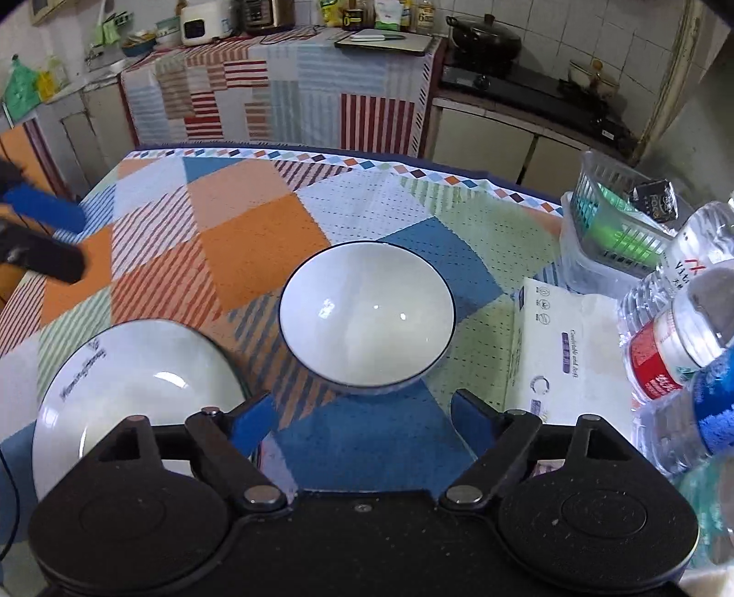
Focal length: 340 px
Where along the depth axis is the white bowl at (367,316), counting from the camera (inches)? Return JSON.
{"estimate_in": 10.5}
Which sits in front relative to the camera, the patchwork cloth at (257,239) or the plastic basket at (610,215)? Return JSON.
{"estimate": "plastic basket"}
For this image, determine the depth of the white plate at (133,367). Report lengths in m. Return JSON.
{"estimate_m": 0.231}
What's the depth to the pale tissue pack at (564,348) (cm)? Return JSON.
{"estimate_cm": 21.6}
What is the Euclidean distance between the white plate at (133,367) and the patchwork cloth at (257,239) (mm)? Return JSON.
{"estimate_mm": 184}
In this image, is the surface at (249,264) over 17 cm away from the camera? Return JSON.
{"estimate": true}
